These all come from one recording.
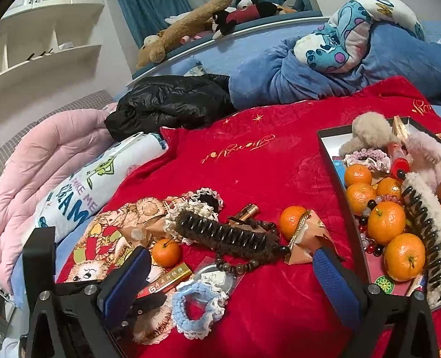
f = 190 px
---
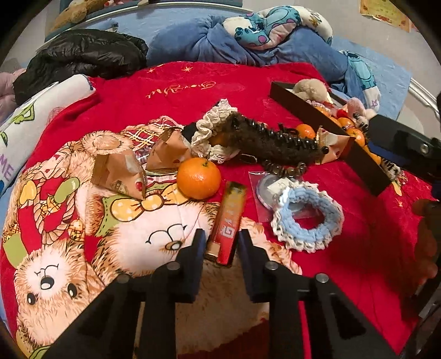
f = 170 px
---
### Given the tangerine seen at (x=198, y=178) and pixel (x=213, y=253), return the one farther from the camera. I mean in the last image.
The tangerine seen at (x=198, y=178)

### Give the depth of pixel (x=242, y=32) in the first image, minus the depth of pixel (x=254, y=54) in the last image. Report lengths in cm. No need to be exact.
39 cm

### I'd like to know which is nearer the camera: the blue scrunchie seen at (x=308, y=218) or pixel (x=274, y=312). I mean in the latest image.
Pixel (x=274, y=312)

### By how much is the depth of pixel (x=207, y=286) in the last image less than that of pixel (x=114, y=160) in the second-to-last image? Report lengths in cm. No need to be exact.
42 cm

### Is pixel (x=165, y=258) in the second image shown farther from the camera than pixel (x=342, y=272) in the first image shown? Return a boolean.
True

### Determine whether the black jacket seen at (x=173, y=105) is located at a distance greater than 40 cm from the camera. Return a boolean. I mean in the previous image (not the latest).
True

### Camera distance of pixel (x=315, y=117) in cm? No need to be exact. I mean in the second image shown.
24 cm

